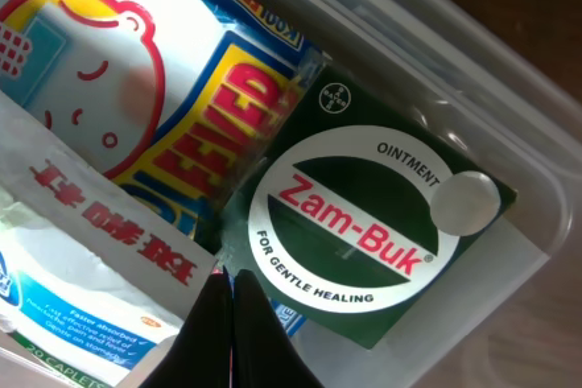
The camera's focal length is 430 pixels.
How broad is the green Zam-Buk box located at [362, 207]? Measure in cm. 6.0 cm
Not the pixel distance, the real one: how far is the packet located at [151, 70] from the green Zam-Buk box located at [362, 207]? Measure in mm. 71 mm
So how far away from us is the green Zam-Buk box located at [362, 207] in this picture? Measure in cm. 11.4 cm
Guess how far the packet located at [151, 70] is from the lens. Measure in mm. 125 mm
